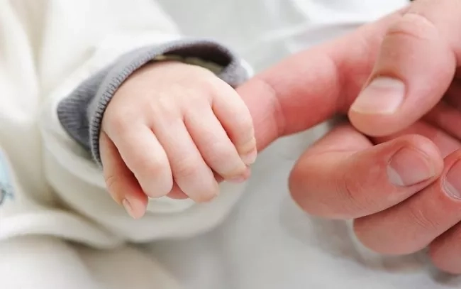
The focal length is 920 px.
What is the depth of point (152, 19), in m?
0.32
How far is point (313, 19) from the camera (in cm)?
33.4
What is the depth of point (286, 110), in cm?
29.0
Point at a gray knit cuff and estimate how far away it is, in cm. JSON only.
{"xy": [113, 77], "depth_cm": 27.1}
